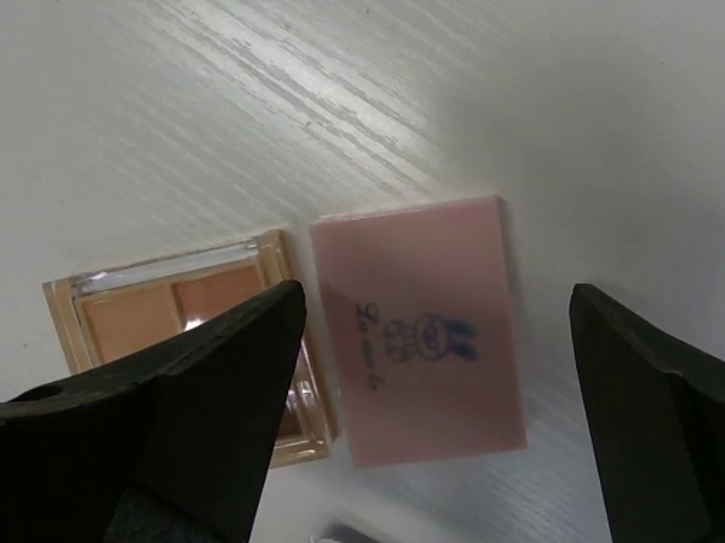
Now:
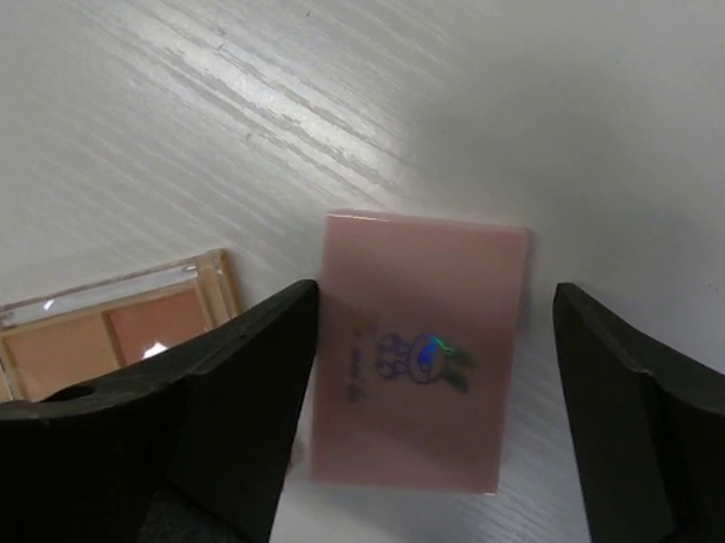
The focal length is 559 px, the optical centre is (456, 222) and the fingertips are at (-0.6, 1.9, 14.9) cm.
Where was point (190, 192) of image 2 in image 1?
[252, 175]
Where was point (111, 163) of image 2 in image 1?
[181, 146]
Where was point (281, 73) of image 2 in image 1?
[340, 65]
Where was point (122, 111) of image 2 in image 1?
[193, 97]
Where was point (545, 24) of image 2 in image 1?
[589, 24]
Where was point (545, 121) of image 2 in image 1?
[581, 115]
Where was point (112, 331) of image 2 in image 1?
[179, 301]
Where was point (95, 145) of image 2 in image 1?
[167, 129]
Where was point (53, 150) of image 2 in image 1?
[130, 133]
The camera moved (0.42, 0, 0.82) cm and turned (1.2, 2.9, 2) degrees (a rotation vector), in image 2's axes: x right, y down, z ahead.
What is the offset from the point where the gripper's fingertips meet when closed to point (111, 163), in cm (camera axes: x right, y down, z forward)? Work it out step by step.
Same point in image 1: (181, 146)
Lens distortion: small, but the point shifts too little to triangulate reliably
Estimated depth ≈ 14.1 cm
Right of the camera = (x - centre x) × depth / focal length = (111 - 456) × 14.1 / 559 = -8.7 cm
Down from the camera = (y - centre y) × depth / focal length = (163 - 222) × 14.1 / 559 = -1.5 cm
From the fingertips = (right, down, depth) - fingertips = (-8.7, -1.5, 14.1) - (-0.6, 1.9, 14.9) = (-8.1, -3.4, -0.8) cm
Would the fingertips close on that exact spot? no
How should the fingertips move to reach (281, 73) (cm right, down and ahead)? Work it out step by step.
Same point in image 1: (340, 65)
Lens distortion: small
With the camera's turn undone = (340, 65) rotated by (-1.2, -2.9, -2) degrees = (306, 80)
Disparity in x = 306 - 281 = 25 px
Pixels from centre = 306 - 456 = -150 px
Depth = (focal length × move right - pixels from centre × move ahead) / disparity = (559 × 0.42 - (-150) × 0.82) / 25 = (234.78 - (-123)) / 25 = 357.78 / 25 = 14.3 cm
Right of the camera = (x - centre x) × depth / focal length = (281 - 456) × 14.3 / 559 = -4.5 cm
Down from the camera = (y - centre y) × depth / focal length = (73 - 222) × 14.3 / 559 = -3.8 cm
From the fingertips = (right, down, depth) - fingertips = (-4.5, -3.8, 14.3) - (-0.6, 1.9, 14.9) = (-3.9, -5.7, -0.6) cm
Would the fingertips close on that exact spot? no
